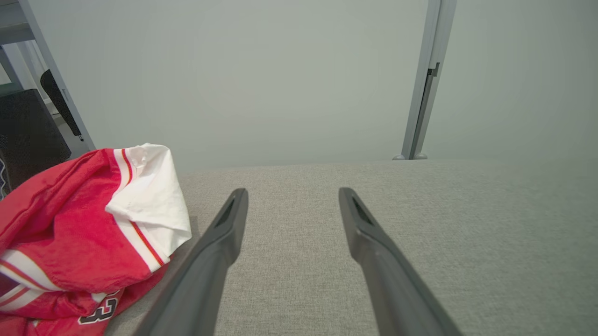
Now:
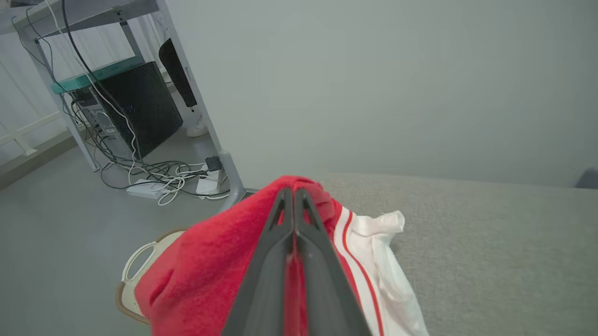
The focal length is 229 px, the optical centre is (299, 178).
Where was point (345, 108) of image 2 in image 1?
[218, 124]
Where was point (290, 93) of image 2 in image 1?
[169, 112]
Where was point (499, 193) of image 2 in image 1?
[302, 167]
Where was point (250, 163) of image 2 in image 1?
hidden
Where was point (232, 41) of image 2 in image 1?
[110, 67]
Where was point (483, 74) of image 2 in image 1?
[311, 97]
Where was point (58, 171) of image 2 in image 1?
out of view
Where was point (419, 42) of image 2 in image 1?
[263, 74]
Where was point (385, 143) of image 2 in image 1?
[256, 152]
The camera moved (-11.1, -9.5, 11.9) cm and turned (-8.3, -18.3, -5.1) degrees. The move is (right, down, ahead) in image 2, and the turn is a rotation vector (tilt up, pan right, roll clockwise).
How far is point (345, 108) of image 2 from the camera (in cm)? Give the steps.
Same point in image 1: (218, 124)
Lens distortion: small
With the camera's turn undone = (218, 124) rotated by (8.3, 18.3, 5.1) degrees = (299, 88)
Disparity in x = 299 - 345 = -46 px
Pixels from centre = 299 - 299 = 0 px
Depth = (focal length * move right - pixels from centre * move ahead) / disparity = (229 * (-11.1) - 0 * 11.9) / (-46) = (-2541.9 - 0) / (-46) = -2541.9 / (-46) = 55.3 cm
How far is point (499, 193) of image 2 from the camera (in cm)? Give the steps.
Same point in image 1: (302, 167)
Lens distortion: too large to triangulate
Depth by eye ≈ 28.5 cm
